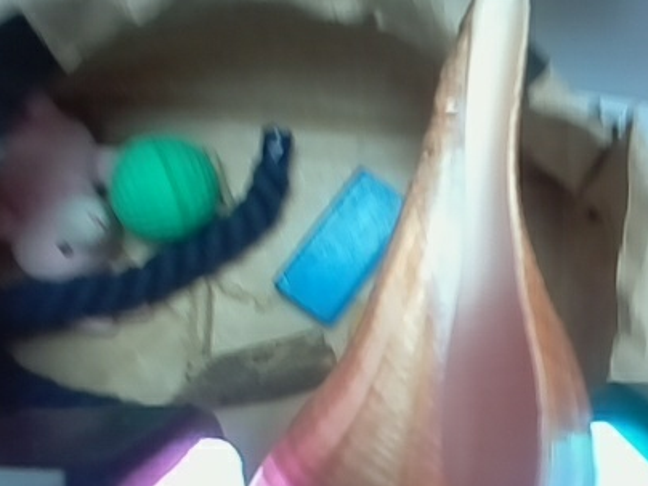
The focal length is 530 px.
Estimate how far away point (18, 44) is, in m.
0.122
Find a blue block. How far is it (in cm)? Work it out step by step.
Pixel: (344, 270)
Edges: (299, 309), (390, 186)
Apparent span = sqrt((390 - 299)^2 + (309 - 186)^2) = 153 px
Physical span: about 6.3 cm
Depth = focal length * physical span / apparent span = 530 * 6.3 / 153 = 21.8 cm
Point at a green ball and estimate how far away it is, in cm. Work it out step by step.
Pixel: (164, 190)
Edges: (110, 201), (220, 173)
Apparent span = sqrt((220 - 110)^2 + (201 - 173)^2) = 114 px
Physical span: about 3.9 cm
Depth = focal length * physical span / apparent span = 530 * 3.9 / 114 = 18.1 cm
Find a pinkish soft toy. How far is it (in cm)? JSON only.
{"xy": [55, 190], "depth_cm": 17.3}
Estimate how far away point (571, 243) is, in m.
0.225
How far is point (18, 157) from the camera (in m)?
0.163
